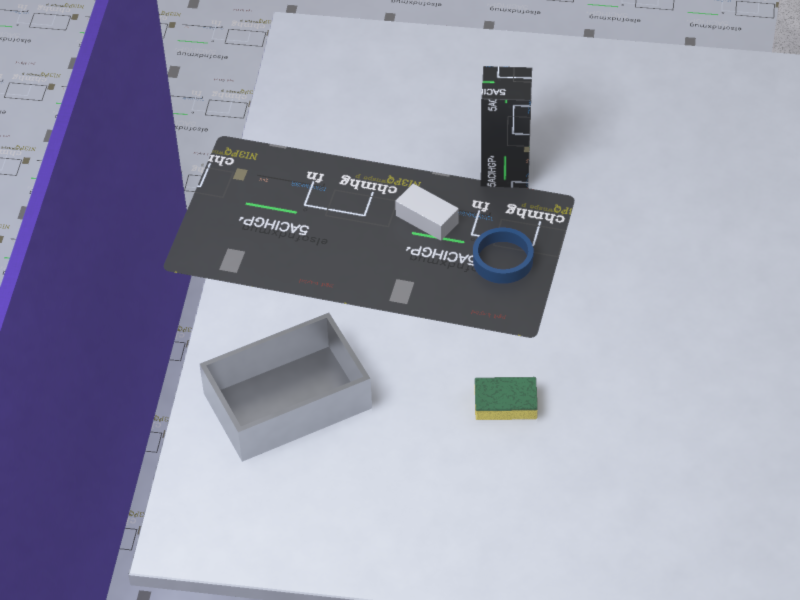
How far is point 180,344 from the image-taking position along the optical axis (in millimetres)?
4227

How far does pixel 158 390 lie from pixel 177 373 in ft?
0.214

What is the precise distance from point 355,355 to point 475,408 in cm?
18.7

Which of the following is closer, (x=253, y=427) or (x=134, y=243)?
(x=253, y=427)

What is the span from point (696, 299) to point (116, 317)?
3.245ft

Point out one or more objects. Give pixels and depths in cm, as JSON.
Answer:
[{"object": "bin", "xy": [286, 386], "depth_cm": 327.9}]

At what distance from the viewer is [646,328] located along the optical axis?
3.336m

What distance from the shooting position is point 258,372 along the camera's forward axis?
3290 mm

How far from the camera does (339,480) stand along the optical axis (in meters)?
3.174

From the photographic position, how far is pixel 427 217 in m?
3.440

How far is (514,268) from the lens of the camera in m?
3.384

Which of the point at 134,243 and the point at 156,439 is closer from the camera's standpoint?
the point at 134,243

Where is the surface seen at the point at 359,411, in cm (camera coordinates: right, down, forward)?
(-5.8, 16.0, 324.4)

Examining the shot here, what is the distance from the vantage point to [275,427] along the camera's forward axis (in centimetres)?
317.7

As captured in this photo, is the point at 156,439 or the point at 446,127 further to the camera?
the point at 156,439

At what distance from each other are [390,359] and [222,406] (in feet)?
0.906

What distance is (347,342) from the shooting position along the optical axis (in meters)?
3.242

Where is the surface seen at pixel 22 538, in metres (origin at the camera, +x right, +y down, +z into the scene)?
(-0.550, 0.348, 3.294)
